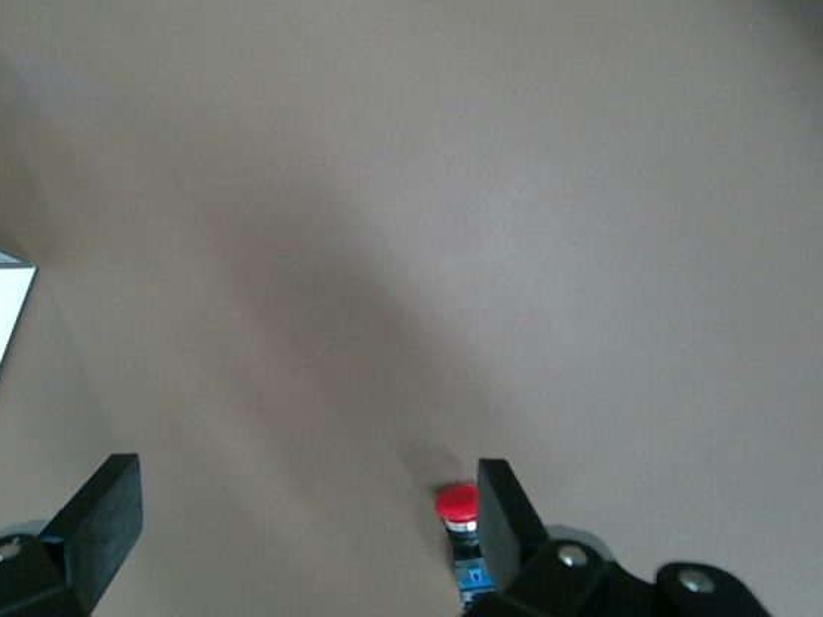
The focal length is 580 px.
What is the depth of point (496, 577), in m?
0.127
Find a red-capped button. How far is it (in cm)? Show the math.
Pixel: (455, 505)
Opposite edges: (455, 485), (455, 522)
Apparent span = 522 − 485 = 37 px
True span ≈ 2.6 cm
Depth = focal length × true span ÷ apparent span = 580 × 2.6 ÷ 37 = 40.8 cm
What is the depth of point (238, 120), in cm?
45.5
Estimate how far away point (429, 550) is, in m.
0.442
